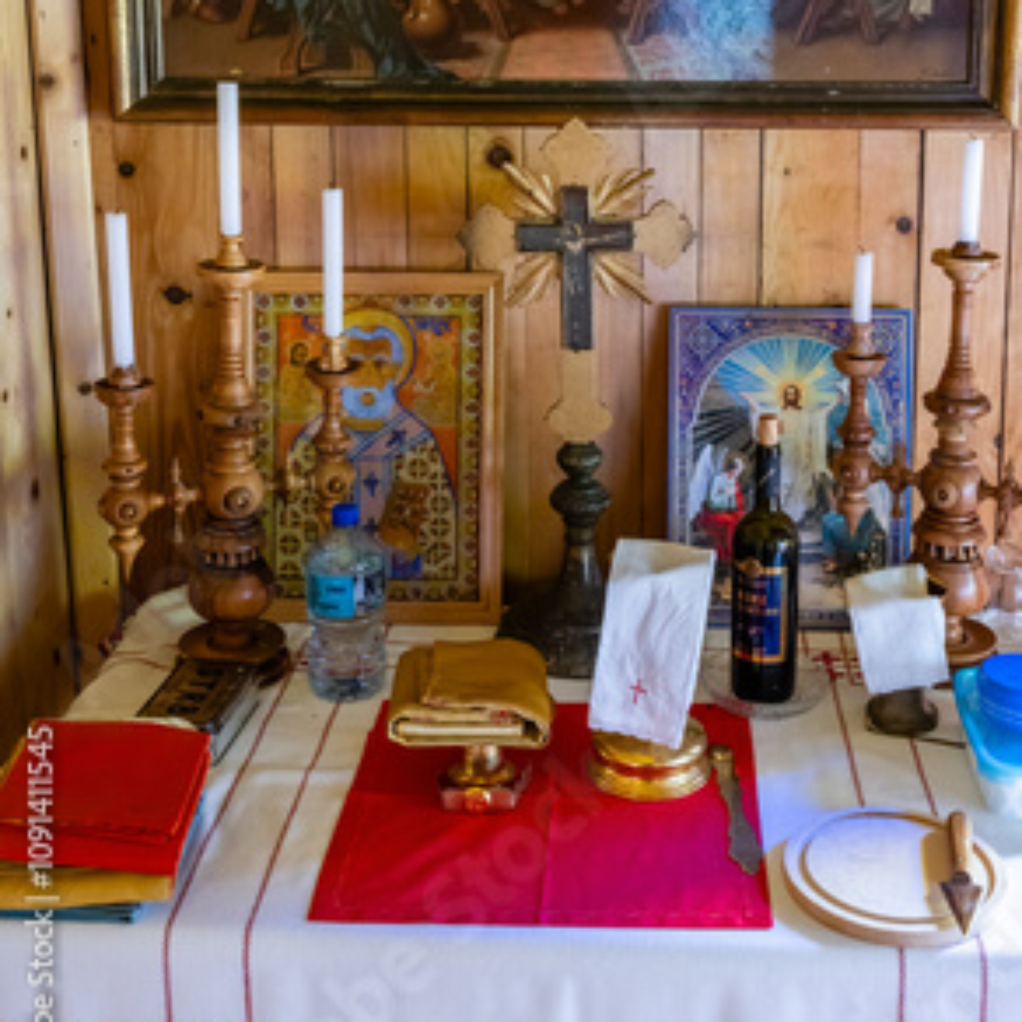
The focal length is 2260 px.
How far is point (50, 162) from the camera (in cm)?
255.7
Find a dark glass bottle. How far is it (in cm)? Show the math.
Pixel: (764, 582)
Endpoints: (761, 701), (768, 414)
Size in pixels = √((768 - 761)² + (701 - 414)²) = 287 px
Real size ≈ 29.6 cm
Distance = focal length · real size / size in pixels = 2260 · 29.6 / 287 = 233.1 cm
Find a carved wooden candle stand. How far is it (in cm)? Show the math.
Pixel: (218, 488)
Endpoints: (218, 659), (222, 239)
Size in pixels = √((222 - 218)² + (659 - 239)²) = 420 px
Real size ≈ 45.0 cm
Distance = focal length · real size / size in pixels = 2260 · 45.0 / 420 = 242.1 cm
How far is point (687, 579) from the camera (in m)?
2.273
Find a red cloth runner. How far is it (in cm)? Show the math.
Pixel: (540, 845)
Endpoints: (330, 845), (764, 869)
Size in pixels = √((764 - 330)² + (869 - 845)²) = 435 px
Real size ≈ 40.7 cm
Distance = focal length · real size / size in pixels = 2260 · 40.7 / 435 = 211.5 cm
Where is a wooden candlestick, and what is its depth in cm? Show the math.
Pixel: (960, 463)
Endpoints: (939, 250), (981, 659)
Size in pixels = √((981 - 939)² + (659 - 250)²) = 411 px
Real size ≈ 43.0 cm
Distance = focal length · real size / size in pixels = 2260 · 43.0 / 411 = 236.4 cm
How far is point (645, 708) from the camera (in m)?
2.222
